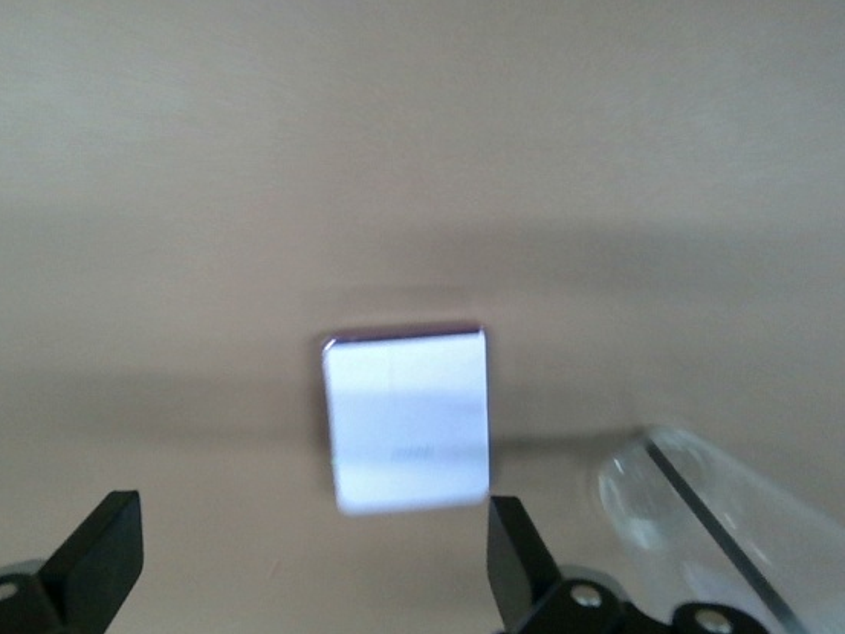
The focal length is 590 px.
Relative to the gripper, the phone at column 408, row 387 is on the right.
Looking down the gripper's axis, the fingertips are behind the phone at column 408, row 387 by 4.6 inches.
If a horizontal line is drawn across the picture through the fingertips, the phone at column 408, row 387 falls above it.
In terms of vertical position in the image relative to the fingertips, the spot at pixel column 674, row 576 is further down.
